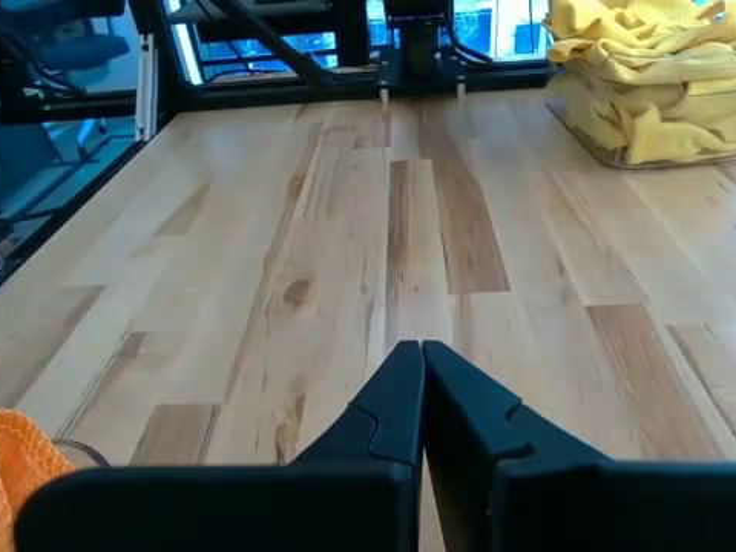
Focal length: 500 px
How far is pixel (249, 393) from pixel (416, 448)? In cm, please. 24.6 cm
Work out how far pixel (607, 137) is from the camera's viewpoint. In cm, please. 48.9 cm
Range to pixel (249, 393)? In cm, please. 29.3 cm
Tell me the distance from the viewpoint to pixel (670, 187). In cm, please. 44.4 cm
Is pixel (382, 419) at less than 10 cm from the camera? yes
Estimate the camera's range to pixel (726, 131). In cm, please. 45.6 cm
